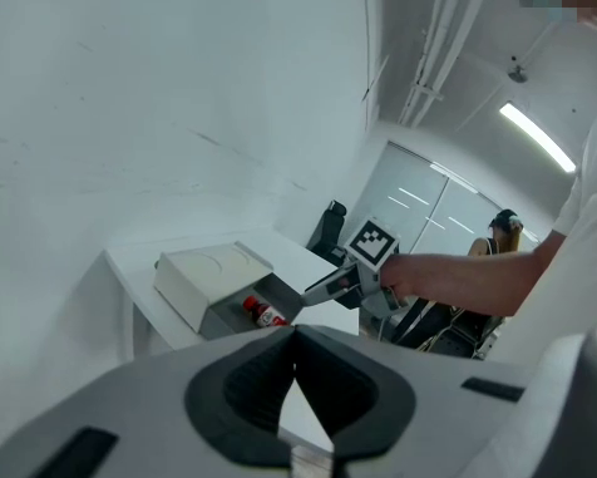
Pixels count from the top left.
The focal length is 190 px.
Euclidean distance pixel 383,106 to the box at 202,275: 285.6 cm.
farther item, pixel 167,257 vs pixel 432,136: Pixel 432,136.
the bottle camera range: 28.2 cm.
